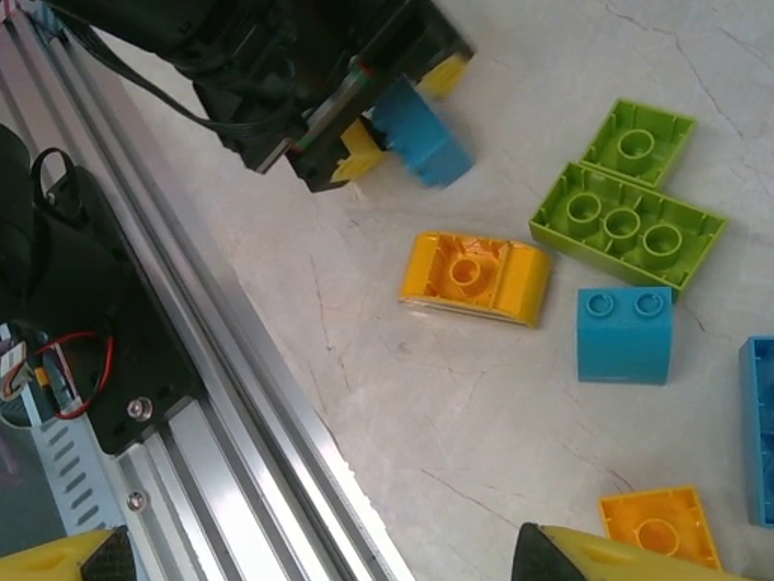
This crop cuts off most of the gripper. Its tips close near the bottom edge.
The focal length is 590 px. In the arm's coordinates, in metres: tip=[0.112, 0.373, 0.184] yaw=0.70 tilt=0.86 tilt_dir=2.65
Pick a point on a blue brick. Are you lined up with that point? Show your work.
Blue brick: pixel (623, 322)
Where the gripper would land if lowered straight down: (486, 542)
Gap right in the picture ≈ 0.061 m
Gap up in the picture ≈ 0.077 m
Picture right, in the arm's axes = (cos(yaw), sin(yaw)) = (cos(0.70), sin(0.70)) = (0.765, 0.644)
Picture up, in the arm's axes = (-sin(yaw), cos(yaw)) = (-0.644, 0.765)
Move = gap right · picture right + gap up · picture up = 0.061 · (0.765, 0.644) + 0.077 · (-0.644, 0.765) = (-0.003, 0.098) m
New position = tip + move = (0.112, 0.373) + (-0.003, 0.098) = (0.109, 0.471) m
Length of the move = √((-0.003)² + 0.098²) = 0.098 m
Lined up (within 0.02 m)? 0.098 ≥ 0.02, so no
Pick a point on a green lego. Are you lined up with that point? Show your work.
Green lego: pixel (619, 227)
Where the gripper would land if lowered straight down: (486, 542)
Gap right in the picture ≈ 0.067 m
Gap up in the picture ≈ 0.121 m
Picture right, in the arm's axes = (cos(yaw), sin(yaw)) = (cos(0.70), sin(0.70)) = (0.765, 0.644)
Picture up, in the arm's axes = (-sin(yaw), cos(yaw)) = (-0.644, 0.765)
Move = gap right · picture right + gap up · picture up = 0.067 · (0.765, 0.644) + 0.121 · (-0.644, 0.765) = (-0.027, 0.136) m
New position = tip + move = (0.112, 0.373) + (-0.027, 0.136) = (0.085, 0.509) m
Length of the move = √((-0.027)² + 0.136²) = 0.139 m
Lined up (within 0.02 m)? 0.139 ≥ 0.02, so no
